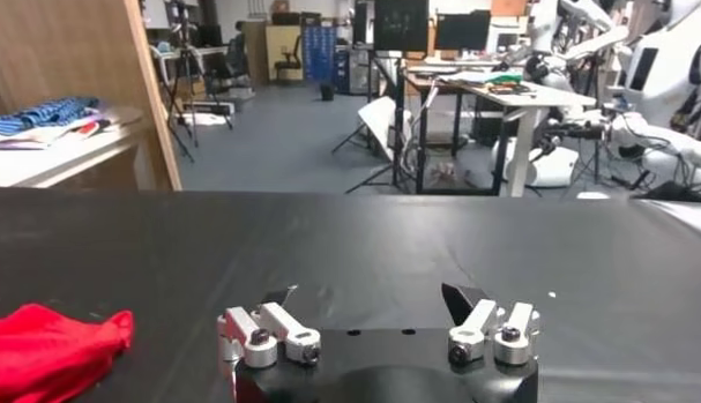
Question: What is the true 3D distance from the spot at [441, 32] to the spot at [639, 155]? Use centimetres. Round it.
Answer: 246

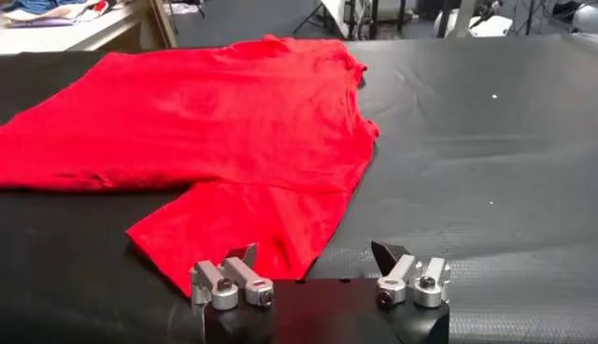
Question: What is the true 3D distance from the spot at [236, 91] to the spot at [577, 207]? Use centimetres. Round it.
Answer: 43

